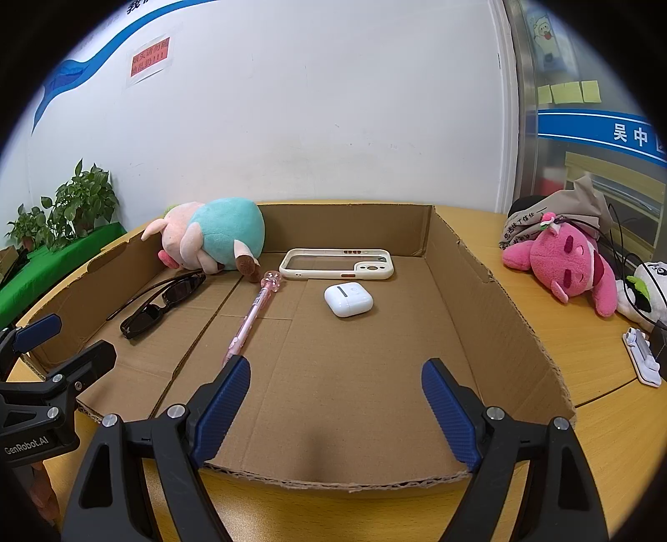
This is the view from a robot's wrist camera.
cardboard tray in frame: yes
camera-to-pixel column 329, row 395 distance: 0.179 m
